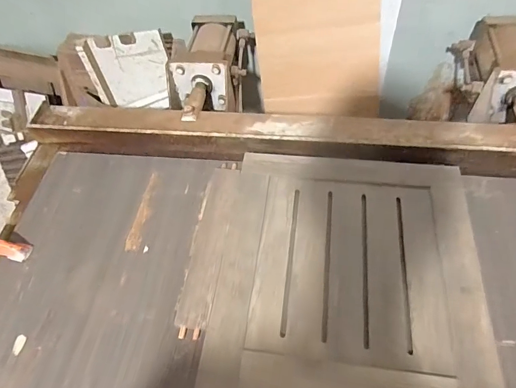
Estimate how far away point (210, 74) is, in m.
0.81
